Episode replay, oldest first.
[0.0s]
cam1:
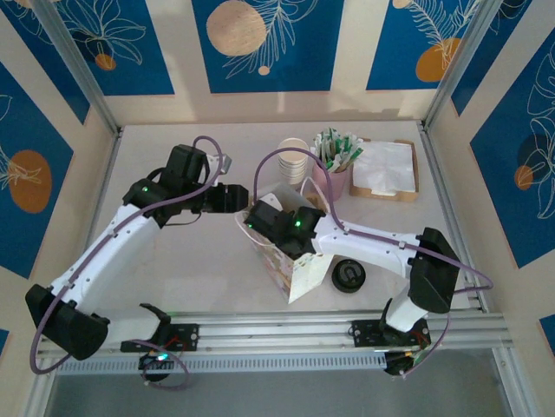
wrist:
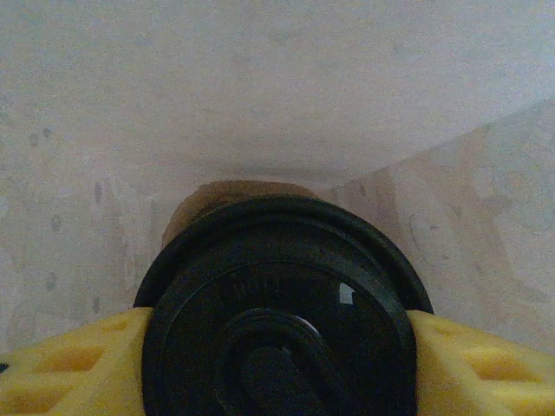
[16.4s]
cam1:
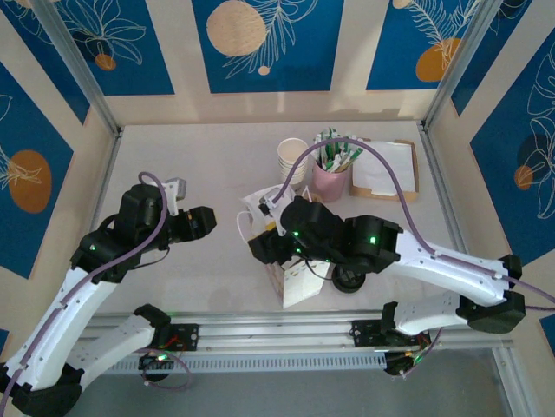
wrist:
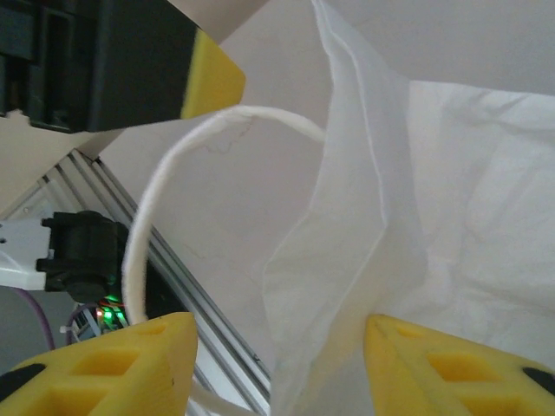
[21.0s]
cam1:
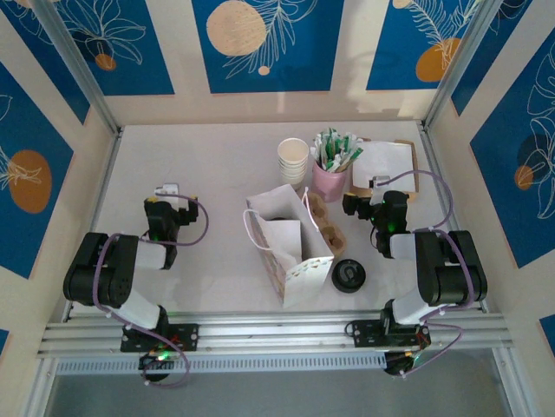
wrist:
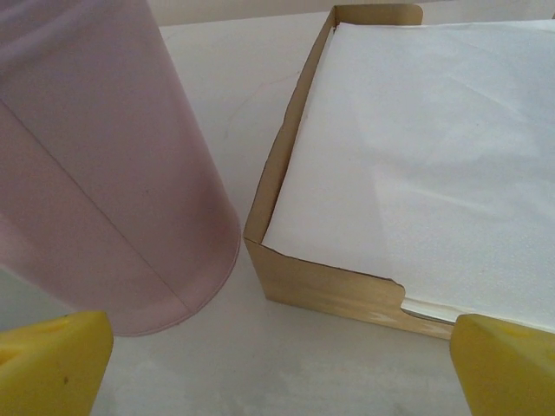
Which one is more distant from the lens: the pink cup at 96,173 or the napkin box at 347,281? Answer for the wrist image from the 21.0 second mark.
napkin box
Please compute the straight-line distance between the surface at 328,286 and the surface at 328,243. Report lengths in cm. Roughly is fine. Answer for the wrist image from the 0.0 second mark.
1
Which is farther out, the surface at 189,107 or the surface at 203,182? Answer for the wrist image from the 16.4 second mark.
surface at 203,182
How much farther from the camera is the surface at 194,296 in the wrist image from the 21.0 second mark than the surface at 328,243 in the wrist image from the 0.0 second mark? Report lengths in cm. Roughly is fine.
8
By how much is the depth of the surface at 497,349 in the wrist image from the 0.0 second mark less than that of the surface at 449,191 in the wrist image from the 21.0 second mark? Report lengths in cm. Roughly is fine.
7
